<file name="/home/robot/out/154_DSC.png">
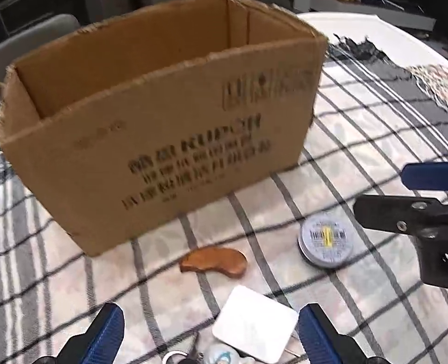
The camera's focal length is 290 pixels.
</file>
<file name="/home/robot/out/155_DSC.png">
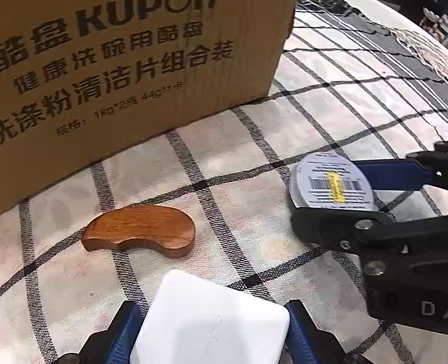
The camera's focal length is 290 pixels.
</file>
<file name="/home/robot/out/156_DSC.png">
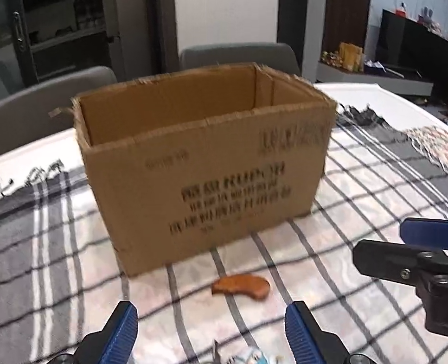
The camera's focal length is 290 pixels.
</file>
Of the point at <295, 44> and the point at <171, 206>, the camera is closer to the point at <171, 206>.
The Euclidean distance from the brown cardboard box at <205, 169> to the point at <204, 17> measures 1.386m.
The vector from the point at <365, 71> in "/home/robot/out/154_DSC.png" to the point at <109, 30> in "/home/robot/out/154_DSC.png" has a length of 0.434m.
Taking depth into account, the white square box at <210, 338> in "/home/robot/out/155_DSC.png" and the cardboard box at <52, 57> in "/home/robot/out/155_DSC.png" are 0.129m apart.
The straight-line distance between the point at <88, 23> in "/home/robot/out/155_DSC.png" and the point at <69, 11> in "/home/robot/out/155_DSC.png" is 0.011m.
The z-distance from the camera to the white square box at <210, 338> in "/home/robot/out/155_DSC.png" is 0.092m.
